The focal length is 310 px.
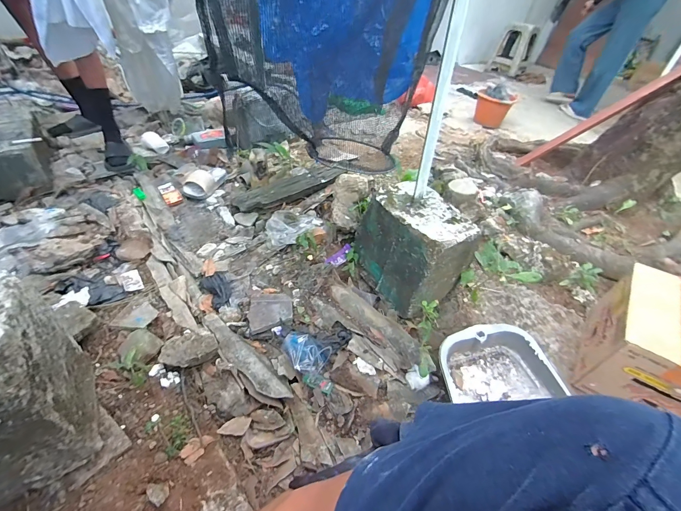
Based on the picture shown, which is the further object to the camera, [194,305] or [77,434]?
[194,305]

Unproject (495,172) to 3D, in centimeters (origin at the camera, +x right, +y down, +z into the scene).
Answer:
(70.7, -37.8, 142.7)

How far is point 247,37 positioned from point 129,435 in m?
1.529

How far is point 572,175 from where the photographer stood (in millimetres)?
1432

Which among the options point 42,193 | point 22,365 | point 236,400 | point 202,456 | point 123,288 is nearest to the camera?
point 22,365

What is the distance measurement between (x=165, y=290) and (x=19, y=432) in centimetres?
49.5

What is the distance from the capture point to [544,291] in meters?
1.077

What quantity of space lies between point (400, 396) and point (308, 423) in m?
0.238

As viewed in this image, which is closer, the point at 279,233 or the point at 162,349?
the point at 162,349

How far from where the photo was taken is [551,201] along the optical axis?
52.08 inches

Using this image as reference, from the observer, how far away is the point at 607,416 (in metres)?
0.139

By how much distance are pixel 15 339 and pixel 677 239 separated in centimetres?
198.7

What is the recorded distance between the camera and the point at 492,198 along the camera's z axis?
127.3cm

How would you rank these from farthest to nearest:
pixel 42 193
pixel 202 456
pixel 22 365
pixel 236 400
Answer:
1. pixel 42 193
2. pixel 236 400
3. pixel 202 456
4. pixel 22 365

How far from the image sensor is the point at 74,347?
60.0cm

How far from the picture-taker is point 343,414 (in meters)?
0.745

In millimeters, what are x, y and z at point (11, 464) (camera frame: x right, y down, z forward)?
(-494, 313, 468)

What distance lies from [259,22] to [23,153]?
3.288 ft

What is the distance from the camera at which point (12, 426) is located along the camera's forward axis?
1.396 feet

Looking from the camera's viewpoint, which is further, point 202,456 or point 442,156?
point 442,156

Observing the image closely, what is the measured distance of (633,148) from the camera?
121.9cm

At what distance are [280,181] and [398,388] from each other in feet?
3.130

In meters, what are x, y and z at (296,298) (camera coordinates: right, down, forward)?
(-0.136, 0.132, 0.968)
